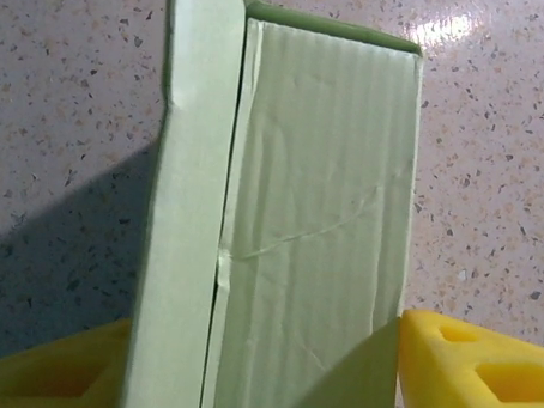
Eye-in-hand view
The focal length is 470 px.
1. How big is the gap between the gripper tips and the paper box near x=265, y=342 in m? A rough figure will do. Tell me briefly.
About 0.01 m from the paper box near x=265, y=342.
